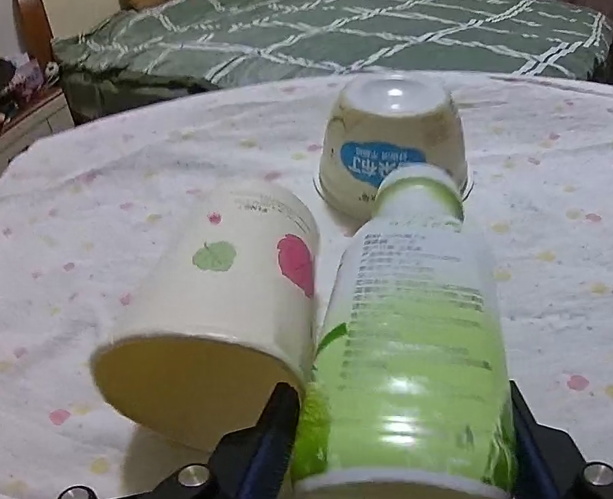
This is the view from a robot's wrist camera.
Q: How much further away from here is the spot at pixel (514, 358) than the spot at pixel (539, 439)? A rough figure will do. Reply in plain English.
A: Something like 7 cm.
Q: Kindly provide the distance between the spot at pixel (514, 358) and the spot at pixel (74, 431). A rough figure will do. Reply in plain English.
A: 19 cm or so.
Q: How far does the camera sit from the spot at pixel (41, 234)? A rough figure will do. Reply in plain English.
A: 26 cm.
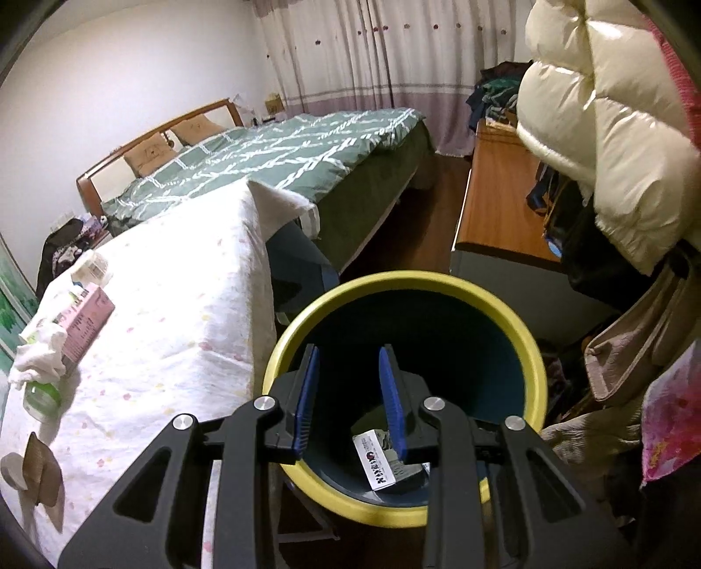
Q: How much further away from here is the spot at pixel (444, 150) than the spot at pixel (280, 460)? A rough figure will do. Reply in plain English.
A: Something like 237 cm.
Q: Kindly provide the distance between the spot at pixel (333, 59) and the spot at pixel (538, 328). A rough figure will do. Reply in plain English.
A: 317 cm or so.
Q: How far does the camera sit from the spot at pixel (278, 87)? A rough figure will do. Reply in plain English.
A: 268 cm.
